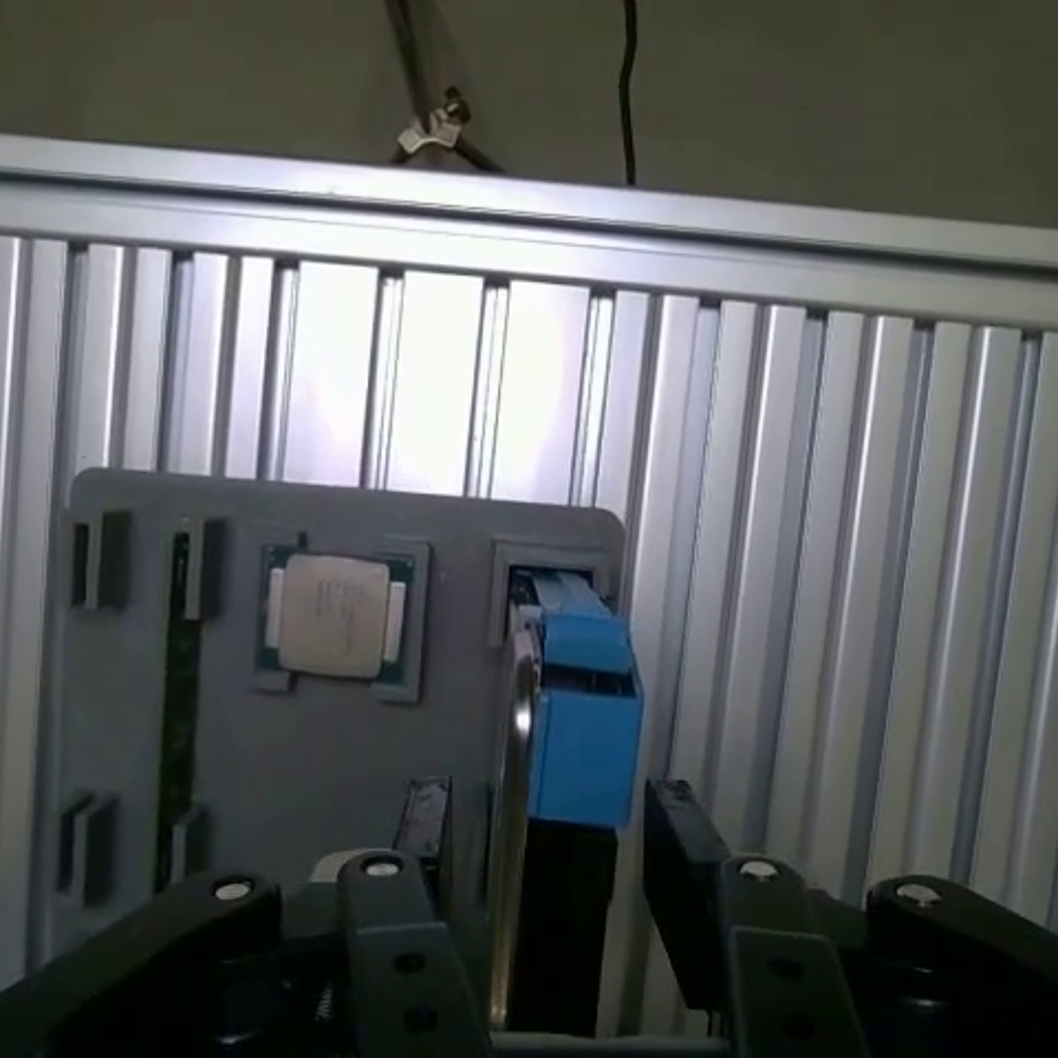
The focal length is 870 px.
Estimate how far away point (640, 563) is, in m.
0.32
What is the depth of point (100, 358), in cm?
32.1
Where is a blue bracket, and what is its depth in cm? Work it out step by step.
Location: (594, 704)
Edges: (542, 700), (643, 701)
Span in pixels = sqrt((643 - 542)**2 + (701 - 700)**2) = 101 px
Physical span ~ 2.0 cm
Distance from the camera = focal length * physical span / span in pixels = 870 * 2.0 / 101 = 17.2 cm
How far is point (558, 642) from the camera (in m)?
0.18
